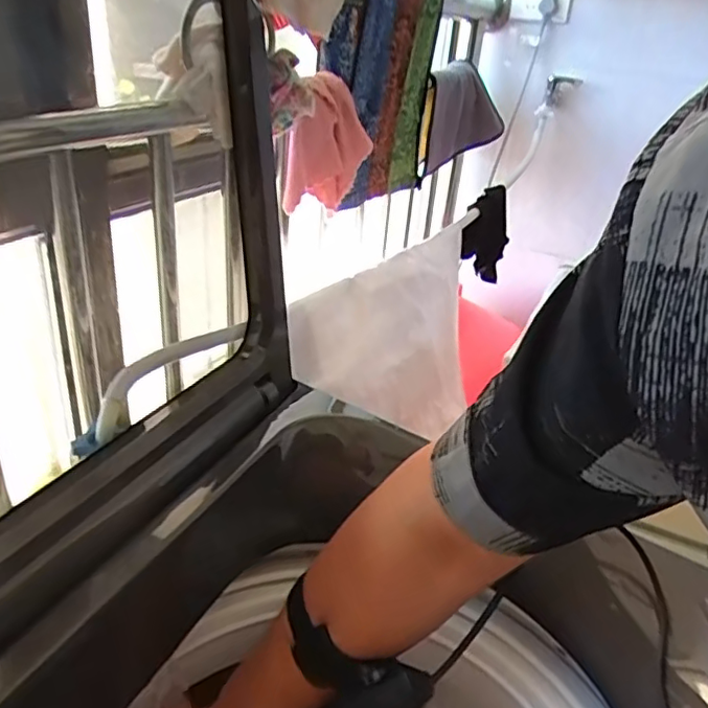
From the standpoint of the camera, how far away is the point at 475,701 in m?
0.602

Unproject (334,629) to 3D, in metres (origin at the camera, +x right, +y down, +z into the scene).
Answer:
(-0.014, 0.190, 0.435)

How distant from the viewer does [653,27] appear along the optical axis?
1.262 m

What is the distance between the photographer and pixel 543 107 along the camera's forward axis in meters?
1.306

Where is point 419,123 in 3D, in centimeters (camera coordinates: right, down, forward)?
(11.5, -40.3, 110.1)

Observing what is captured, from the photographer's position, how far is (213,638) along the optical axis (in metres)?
0.552

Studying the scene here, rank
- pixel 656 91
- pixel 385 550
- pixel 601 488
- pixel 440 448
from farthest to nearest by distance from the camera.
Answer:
pixel 656 91 > pixel 385 550 > pixel 440 448 > pixel 601 488

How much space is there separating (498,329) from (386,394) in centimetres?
61.9

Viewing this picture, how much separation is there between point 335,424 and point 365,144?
1.551 ft

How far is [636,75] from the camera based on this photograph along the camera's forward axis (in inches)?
50.93

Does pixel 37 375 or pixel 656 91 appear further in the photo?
pixel 656 91

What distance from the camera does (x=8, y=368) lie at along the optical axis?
78.6 cm

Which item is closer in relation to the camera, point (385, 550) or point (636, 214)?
point (636, 214)

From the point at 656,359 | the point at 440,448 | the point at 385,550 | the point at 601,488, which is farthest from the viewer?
the point at 385,550

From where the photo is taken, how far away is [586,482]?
1.035ft

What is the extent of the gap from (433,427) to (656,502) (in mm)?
631

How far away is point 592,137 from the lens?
1.320 metres

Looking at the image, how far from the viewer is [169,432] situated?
489 millimetres

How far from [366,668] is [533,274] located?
1107 millimetres

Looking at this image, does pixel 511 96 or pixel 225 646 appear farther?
pixel 511 96

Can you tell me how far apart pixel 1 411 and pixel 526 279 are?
3.409 ft

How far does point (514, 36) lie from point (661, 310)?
4.078ft

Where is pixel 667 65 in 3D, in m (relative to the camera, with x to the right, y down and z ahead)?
(0.646, -0.594, 1.295)
